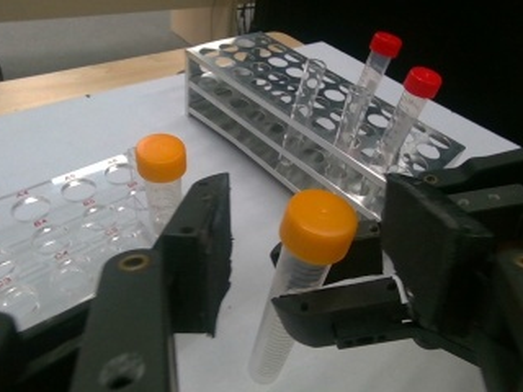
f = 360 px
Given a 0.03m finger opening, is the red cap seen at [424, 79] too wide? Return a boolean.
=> false
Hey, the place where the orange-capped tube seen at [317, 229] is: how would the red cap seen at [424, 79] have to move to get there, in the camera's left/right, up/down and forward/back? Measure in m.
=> left by 0.083m, down by 0.082m, back by 0.127m
